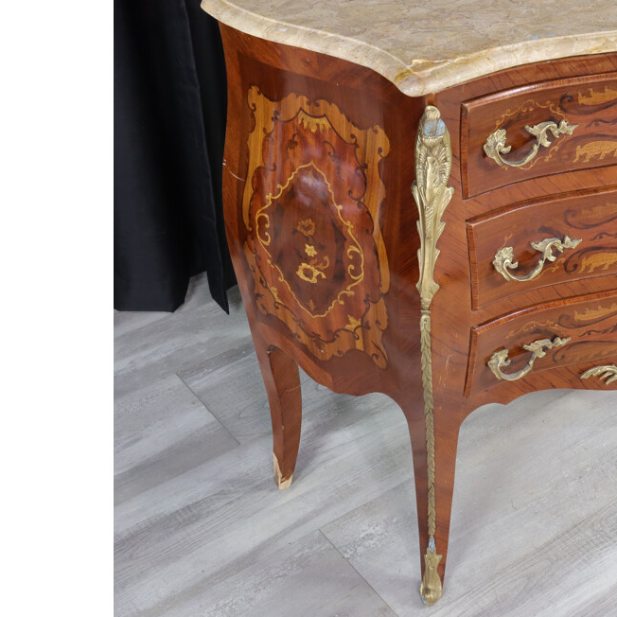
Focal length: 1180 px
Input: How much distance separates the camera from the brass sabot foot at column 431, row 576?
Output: 6.6 feet.
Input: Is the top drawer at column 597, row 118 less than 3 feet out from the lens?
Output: No.
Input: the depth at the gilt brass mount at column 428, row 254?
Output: 5.4 feet.
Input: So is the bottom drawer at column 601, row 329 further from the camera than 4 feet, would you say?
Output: Yes.
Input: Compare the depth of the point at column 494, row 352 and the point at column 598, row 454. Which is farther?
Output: The point at column 598, row 454.
